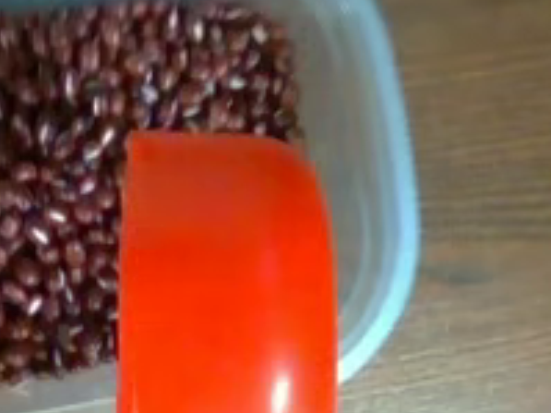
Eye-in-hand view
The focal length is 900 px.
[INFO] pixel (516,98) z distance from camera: 0.31 m
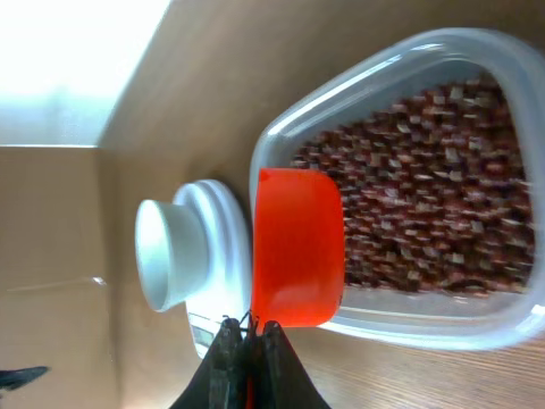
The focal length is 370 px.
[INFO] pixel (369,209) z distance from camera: 0.19 m
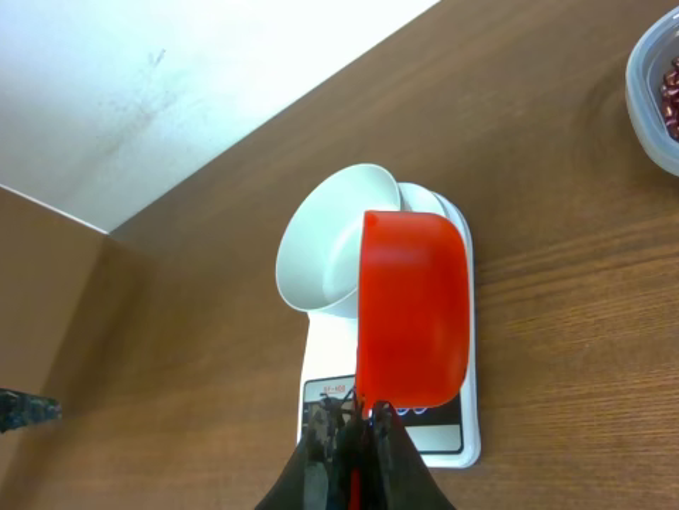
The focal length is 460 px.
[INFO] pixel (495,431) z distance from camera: 0.28 m
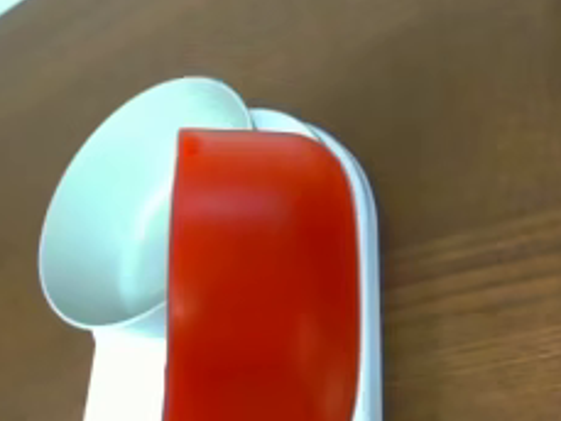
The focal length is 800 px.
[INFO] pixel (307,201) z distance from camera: 0.11 m
